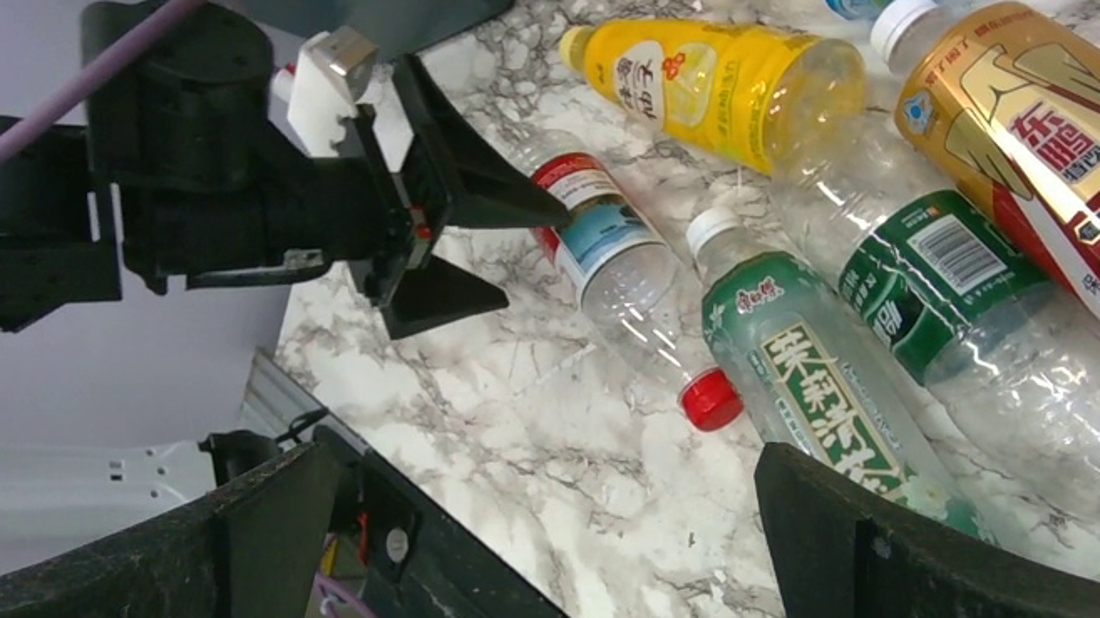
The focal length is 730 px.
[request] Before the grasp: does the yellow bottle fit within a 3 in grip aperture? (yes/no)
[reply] Yes.
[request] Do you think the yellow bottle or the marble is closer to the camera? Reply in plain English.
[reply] The yellow bottle, it seems.
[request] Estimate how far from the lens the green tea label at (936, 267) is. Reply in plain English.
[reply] Roughly 11.1 in from the viewpoint.
